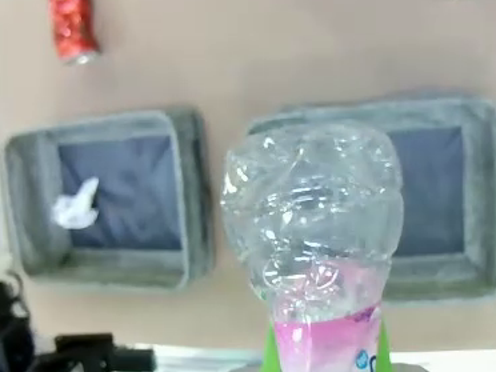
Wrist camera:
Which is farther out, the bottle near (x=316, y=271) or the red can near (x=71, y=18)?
the red can
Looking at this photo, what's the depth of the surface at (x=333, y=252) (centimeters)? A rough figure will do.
11 cm
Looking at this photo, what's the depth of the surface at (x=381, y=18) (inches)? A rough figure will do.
22 in
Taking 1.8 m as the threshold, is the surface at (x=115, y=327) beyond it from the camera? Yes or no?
no
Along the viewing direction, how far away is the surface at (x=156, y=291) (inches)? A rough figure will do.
24 in
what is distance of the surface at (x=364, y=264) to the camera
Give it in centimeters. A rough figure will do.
11 cm
